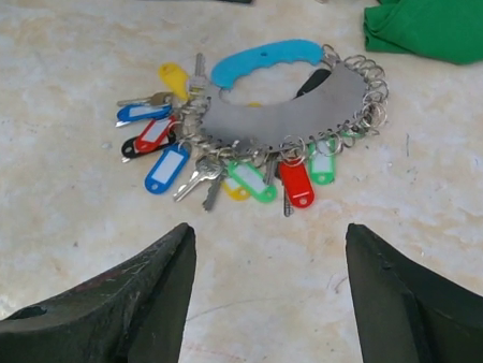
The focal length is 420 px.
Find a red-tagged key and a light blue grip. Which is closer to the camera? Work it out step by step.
Red-tagged key: pixel (295, 179), depth ~ 36.2 cm
Light blue grip: pixel (292, 51), depth ~ 42.4 cm
Comparison: 36.2 < 42.4
Closer to the camera: red-tagged key
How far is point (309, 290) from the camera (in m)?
0.33
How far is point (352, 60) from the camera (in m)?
0.43
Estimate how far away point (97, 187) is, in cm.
35.3
